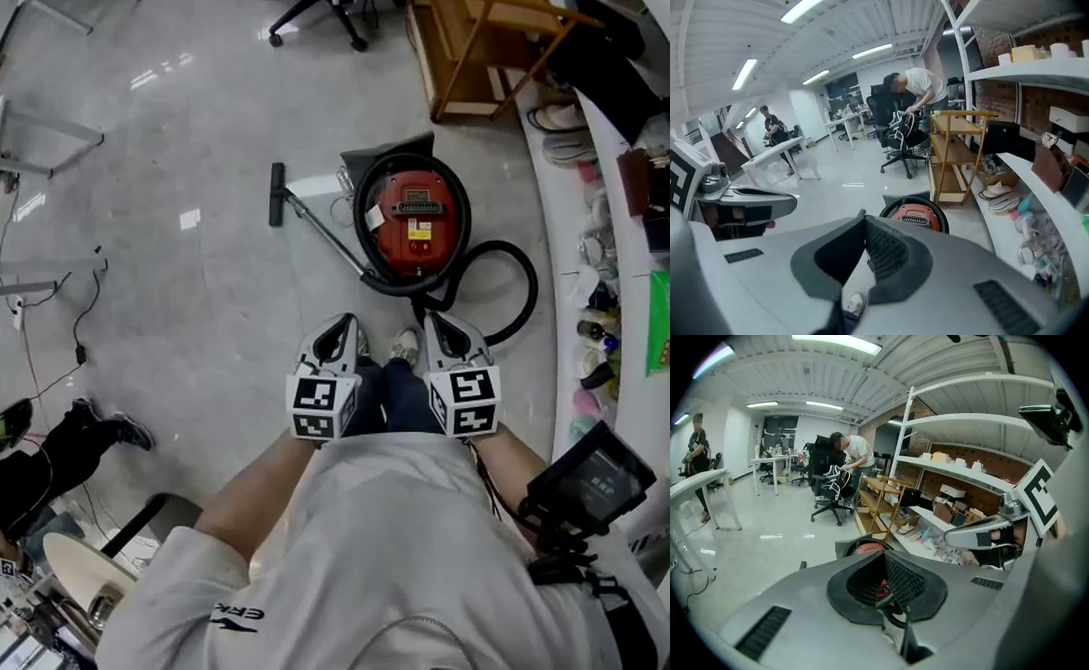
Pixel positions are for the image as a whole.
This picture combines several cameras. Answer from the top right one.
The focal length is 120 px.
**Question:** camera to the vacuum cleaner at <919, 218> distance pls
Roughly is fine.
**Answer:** ~46cm

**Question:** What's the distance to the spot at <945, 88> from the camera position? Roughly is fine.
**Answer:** ~118cm

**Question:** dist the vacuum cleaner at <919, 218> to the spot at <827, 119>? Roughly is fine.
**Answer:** ~269cm

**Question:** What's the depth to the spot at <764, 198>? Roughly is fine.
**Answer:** ~10cm

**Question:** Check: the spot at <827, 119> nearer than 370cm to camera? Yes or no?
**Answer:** yes

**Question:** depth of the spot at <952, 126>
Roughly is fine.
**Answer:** ~70cm

